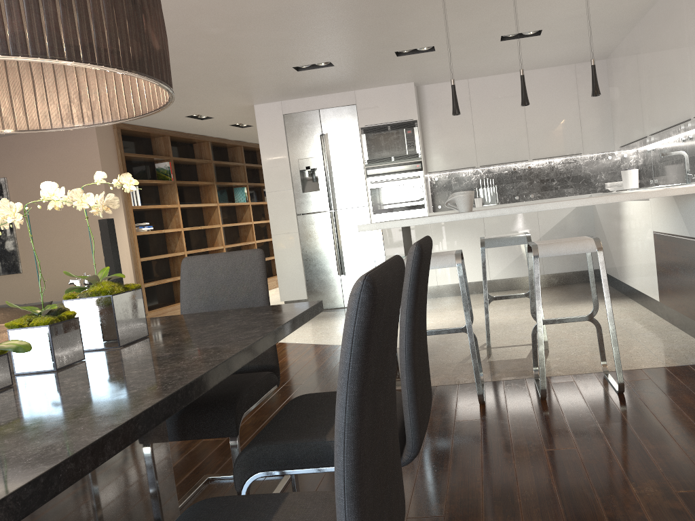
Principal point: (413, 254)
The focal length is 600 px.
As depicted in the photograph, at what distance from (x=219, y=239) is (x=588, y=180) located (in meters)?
5.36

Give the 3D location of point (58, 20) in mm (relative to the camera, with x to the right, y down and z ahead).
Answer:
(-691, -456, 1162)

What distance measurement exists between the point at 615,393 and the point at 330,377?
1.86m

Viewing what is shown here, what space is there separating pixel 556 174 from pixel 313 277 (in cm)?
319

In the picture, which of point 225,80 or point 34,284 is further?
point 34,284

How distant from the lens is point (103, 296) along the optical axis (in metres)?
1.66

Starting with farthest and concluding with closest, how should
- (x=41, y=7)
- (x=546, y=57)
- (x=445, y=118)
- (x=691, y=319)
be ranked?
(x=445, y=118)
(x=546, y=57)
(x=691, y=319)
(x=41, y=7)

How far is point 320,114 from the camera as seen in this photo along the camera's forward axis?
693 centimetres

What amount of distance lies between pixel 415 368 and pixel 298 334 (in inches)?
172

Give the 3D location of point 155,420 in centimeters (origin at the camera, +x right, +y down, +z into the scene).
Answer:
(-45, 29, 105)

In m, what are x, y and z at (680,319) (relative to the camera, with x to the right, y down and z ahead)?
(1.86, 0.45, 4.17)

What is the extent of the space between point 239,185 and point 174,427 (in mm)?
8083

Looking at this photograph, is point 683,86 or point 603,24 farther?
point 603,24

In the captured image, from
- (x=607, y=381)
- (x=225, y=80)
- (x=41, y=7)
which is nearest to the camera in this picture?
(x=41, y=7)

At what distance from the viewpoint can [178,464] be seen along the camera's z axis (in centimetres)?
279

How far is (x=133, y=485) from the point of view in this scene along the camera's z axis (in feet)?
5.60

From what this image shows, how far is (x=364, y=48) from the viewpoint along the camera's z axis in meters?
5.21

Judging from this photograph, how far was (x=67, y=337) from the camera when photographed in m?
1.50

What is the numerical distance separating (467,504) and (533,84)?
571 cm

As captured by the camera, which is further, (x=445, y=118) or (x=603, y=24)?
(x=445, y=118)

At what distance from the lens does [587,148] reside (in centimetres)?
689

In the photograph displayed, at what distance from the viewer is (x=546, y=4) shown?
4590 millimetres

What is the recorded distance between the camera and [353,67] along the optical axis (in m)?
5.81
